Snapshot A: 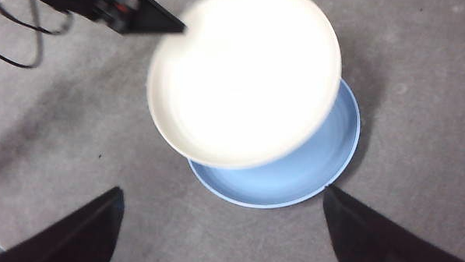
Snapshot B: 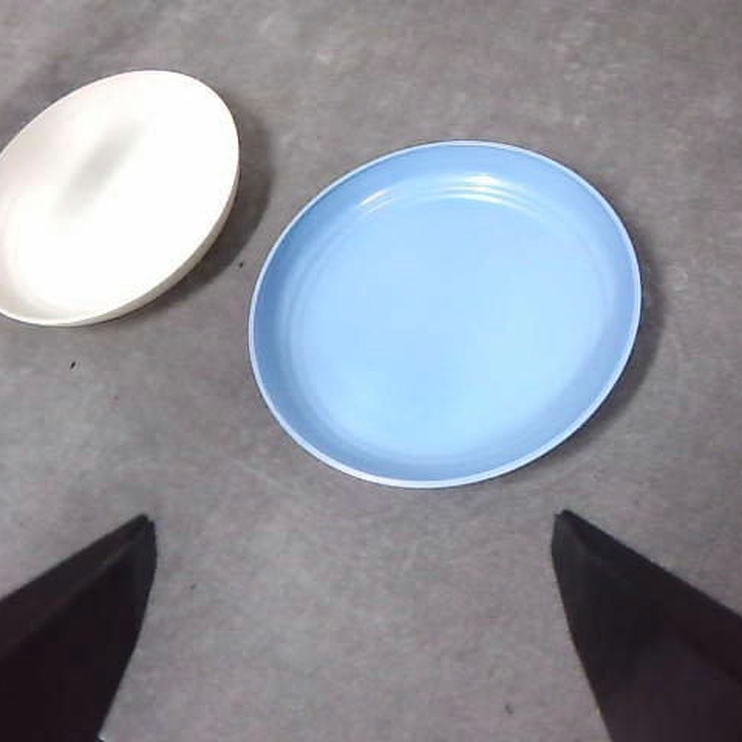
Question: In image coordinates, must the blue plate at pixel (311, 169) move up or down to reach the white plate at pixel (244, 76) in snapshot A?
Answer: up

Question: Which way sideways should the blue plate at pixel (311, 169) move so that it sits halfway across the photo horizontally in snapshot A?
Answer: left

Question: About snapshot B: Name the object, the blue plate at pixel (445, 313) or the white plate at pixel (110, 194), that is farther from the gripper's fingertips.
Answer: the white plate

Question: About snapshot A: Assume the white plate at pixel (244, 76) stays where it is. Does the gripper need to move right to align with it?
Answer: yes

